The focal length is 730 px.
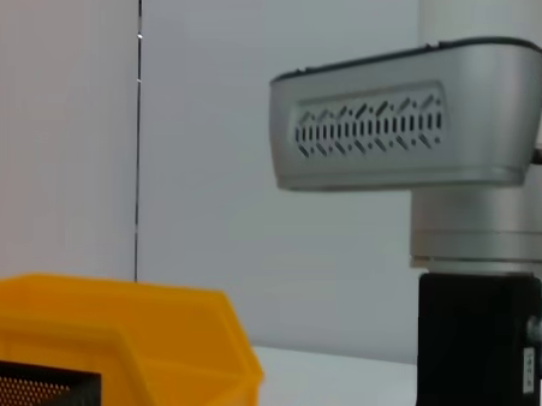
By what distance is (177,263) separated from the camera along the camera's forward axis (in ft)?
2.978

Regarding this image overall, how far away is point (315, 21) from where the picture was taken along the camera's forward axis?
0.849m

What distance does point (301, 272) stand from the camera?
86.7 cm

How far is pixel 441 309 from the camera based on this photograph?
10.76 inches

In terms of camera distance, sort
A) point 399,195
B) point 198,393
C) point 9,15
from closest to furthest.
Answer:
point 198,393 < point 9,15 < point 399,195

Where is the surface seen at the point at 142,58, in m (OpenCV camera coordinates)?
(-0.158, -0.178, 0.906)

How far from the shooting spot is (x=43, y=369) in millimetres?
373

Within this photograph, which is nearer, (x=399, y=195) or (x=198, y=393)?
(x=198, y=393)

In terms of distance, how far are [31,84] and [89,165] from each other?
12.7 centimetres

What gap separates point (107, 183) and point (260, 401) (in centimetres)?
33.3

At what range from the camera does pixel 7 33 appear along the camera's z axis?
688 mm

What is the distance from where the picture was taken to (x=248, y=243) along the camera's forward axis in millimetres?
882

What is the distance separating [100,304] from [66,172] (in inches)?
9.86

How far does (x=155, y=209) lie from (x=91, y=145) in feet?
0.418

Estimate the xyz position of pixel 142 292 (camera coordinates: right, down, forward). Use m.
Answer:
(-0.099, 0.069, 0.561)

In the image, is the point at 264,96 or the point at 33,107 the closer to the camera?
the point at 33,107

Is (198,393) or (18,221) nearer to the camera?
(198,393)

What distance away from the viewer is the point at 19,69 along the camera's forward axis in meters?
0.705

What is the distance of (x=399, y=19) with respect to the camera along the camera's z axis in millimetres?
825

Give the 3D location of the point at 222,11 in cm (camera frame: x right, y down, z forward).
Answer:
(-5.7, -22.8, 87.7)

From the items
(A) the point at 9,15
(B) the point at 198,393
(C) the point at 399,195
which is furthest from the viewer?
(C) the point at 399,195

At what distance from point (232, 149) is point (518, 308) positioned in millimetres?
643

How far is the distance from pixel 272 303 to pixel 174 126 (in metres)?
0.247
